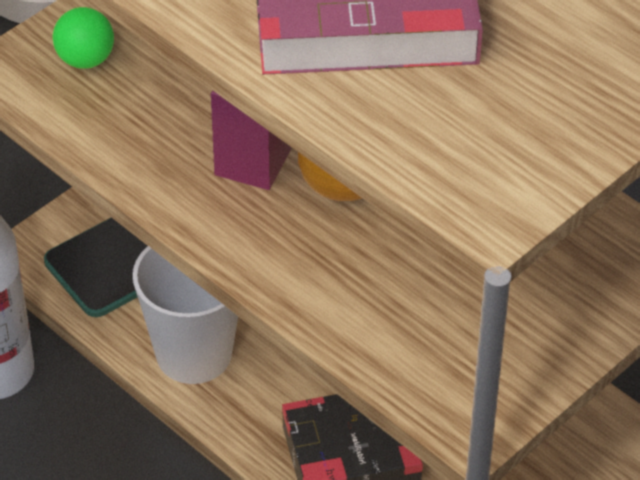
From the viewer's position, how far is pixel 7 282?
5.046 ft

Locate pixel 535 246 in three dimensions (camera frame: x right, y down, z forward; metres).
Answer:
(0.116, 0.003, 1.185)

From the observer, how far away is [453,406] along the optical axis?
1.356 meters

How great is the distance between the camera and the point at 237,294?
55.67 inches

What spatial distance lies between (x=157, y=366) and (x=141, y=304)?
0.261 feet

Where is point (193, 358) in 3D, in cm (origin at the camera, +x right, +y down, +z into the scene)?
(-9.1, 8.5, 158.1)

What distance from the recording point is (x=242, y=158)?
1459 millimetres

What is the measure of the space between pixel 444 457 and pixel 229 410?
300 millimetres

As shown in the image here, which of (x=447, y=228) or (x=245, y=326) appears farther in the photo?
(x=245, y=326)

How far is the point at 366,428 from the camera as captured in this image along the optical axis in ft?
5.084

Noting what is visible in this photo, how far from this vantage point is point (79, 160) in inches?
58.72

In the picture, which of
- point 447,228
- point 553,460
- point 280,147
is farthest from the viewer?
point 553,460

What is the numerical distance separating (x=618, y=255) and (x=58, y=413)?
43.9cm

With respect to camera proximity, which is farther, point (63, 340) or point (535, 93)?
point (63, 340)

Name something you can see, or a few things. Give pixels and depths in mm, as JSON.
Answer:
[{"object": "cup", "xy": [183, 335], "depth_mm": 1555}]

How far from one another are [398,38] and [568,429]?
0.434m

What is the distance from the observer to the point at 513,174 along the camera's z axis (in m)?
1.218

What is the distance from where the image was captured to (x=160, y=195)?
4.825 ft
